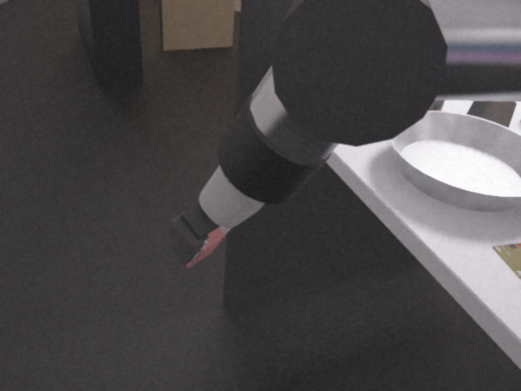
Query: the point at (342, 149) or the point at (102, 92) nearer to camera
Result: The point at (342, 149) is nearer the lens.
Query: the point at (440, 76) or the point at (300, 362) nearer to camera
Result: The point at (440, 76) is nearer the lens.
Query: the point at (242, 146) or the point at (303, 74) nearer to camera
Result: The point at (303, 74) is nearer the lens.
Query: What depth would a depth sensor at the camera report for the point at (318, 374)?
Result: The depth is 133.7cm.
